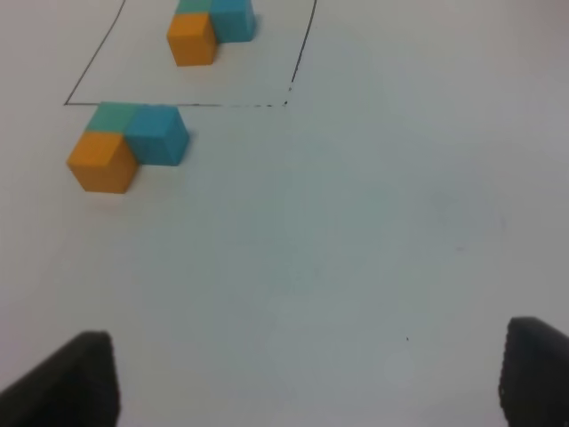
Need depth of the orange block located at [101, 162] from the camera. Roughly is fine. Reply in plain English. Answer: The orange block located at [101, 162] has a depth from the camera of 17 inches.
the orange block located at [101, 162] broader than 4.7 inches Answer: no
Test: the blue block located at [156, 137] width greater than 1 inch? Answer: yes
